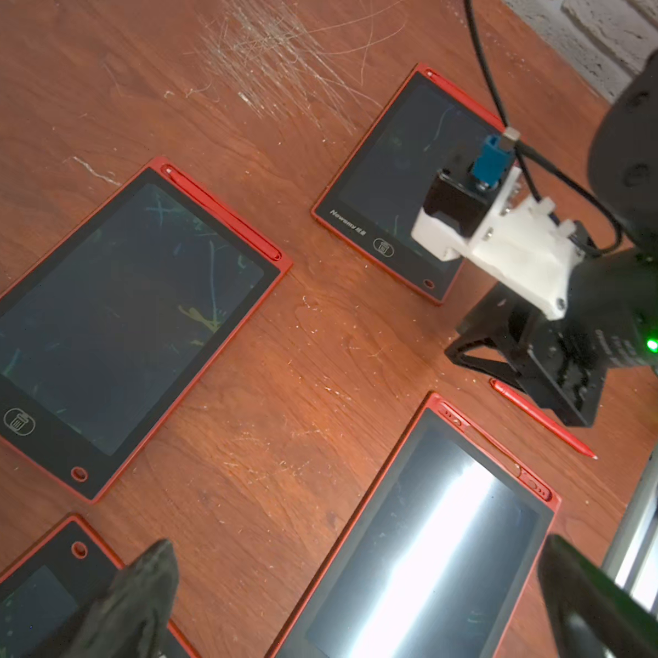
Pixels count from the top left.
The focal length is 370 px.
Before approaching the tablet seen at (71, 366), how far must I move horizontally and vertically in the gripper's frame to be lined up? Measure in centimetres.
Move 20.8 centimetres left and 4.8 centimetres down.
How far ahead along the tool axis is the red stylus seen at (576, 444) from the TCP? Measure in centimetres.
19.2 centimetres.
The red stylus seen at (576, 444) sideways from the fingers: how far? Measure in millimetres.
191 millimetres right.
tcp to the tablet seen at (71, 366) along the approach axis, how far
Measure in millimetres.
165 millimetres forward.
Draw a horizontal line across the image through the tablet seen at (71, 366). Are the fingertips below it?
Yes.
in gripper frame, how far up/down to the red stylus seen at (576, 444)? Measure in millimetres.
It's 140 millimetres down.
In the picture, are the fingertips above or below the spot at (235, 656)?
In the picture, the fingertips are above the spot at (235, 656).
